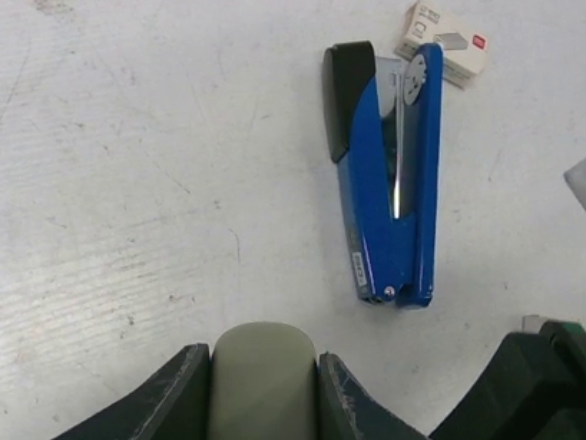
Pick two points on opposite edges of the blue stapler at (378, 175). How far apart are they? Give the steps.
True size ≈ 13.6 cm
Edges: (374, 302), (383, 58)
Apparent size = √((383 − 374)² + (302 − 58)²) = 244 px
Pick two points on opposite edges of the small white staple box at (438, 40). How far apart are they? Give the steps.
True size ≈ 5.4 cm
Edges: (407, 24), (484, 65)
Apparent size = √((484 − 407)² + (65 − 24)²) = 87 px
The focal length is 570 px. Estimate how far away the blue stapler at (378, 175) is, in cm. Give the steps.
Distance from the camera = focal length × true size / apparent size = 570 × 13.6 / 244 = 31.8 cm
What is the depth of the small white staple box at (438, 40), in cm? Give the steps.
Distance from the camera = focal length × true size / apparent size = 570 × 5.4 / 87 = 35.4 cm
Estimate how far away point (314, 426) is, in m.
0.138
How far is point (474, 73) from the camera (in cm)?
33.8
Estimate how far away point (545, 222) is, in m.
0.363
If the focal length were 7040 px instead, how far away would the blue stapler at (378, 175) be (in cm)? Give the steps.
Distance from the camera = focal length × true size / apparent size = 7040 × 13.6 / 244 = 392.4 cm
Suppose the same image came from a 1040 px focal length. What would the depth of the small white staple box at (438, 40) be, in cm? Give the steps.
Distance from the camera = focal length × true size / apparent size = 1040 × 5.4 / 87 = 64.6 cm
